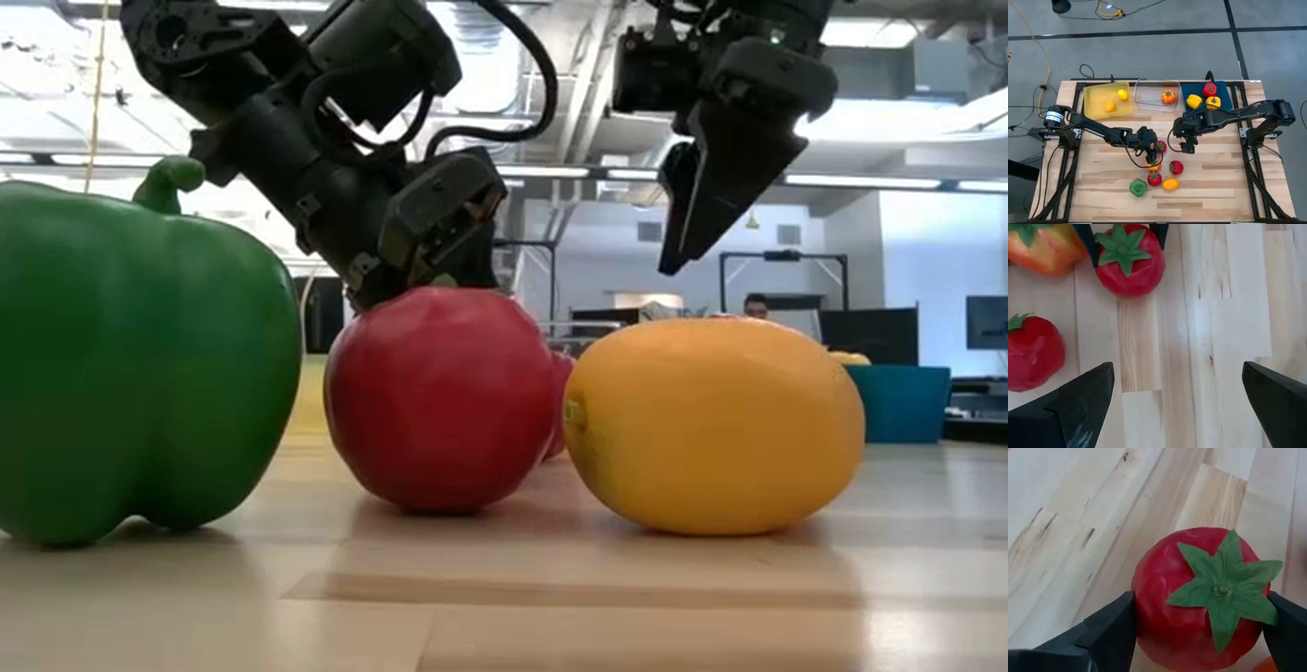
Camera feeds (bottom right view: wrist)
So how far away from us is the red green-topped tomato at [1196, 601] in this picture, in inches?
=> 3.4 inches.
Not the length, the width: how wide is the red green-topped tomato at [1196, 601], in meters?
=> 0.052 meters.
